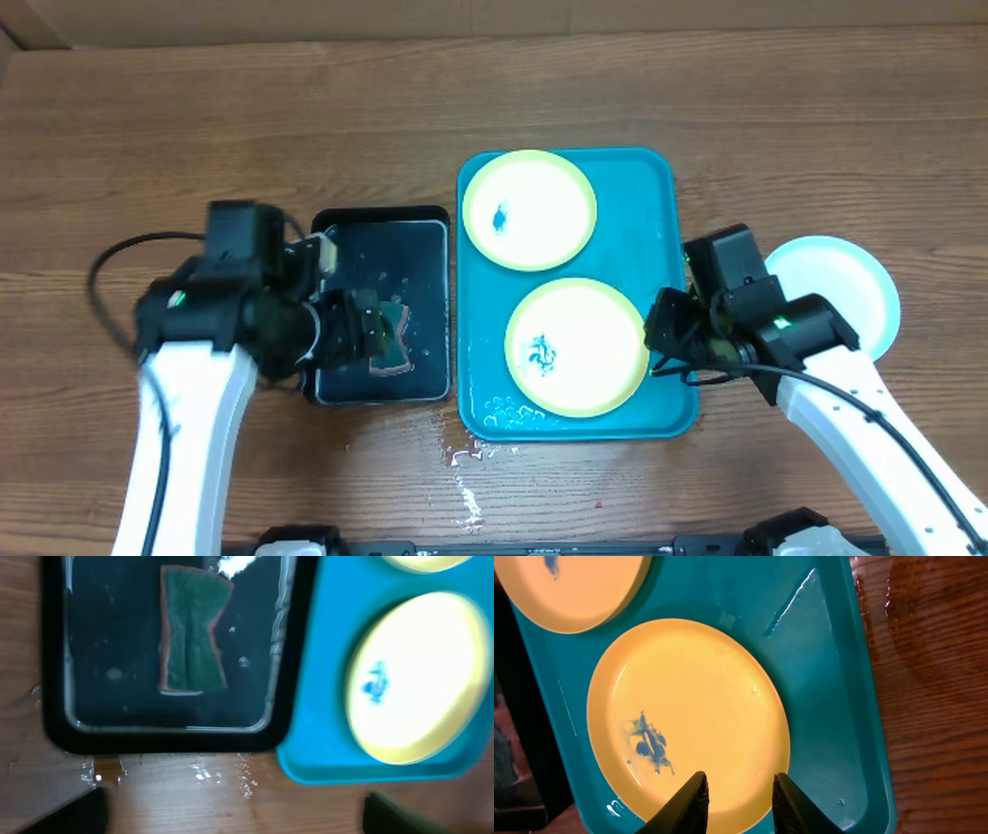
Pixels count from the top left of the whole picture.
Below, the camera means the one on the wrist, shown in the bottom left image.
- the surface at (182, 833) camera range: 29 cm.
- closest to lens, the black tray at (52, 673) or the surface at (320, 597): The black tray at (52, 673).
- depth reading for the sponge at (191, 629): 23 cm.
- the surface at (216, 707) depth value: 26 cm.
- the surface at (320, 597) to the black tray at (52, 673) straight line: 23 cm.
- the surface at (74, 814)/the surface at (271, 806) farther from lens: The surface at (271, 806).
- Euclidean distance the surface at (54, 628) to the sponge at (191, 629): 10 cm.
